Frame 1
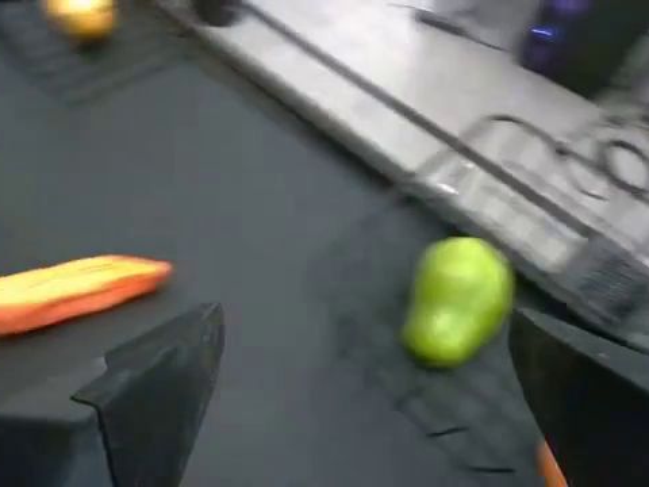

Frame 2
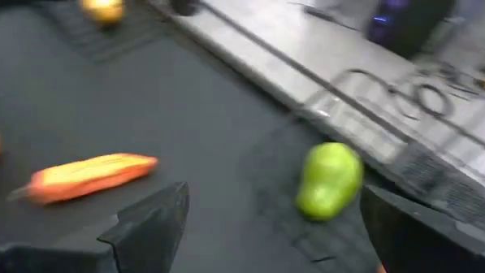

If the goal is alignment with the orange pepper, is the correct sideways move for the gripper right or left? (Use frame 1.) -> Left
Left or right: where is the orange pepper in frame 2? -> Left
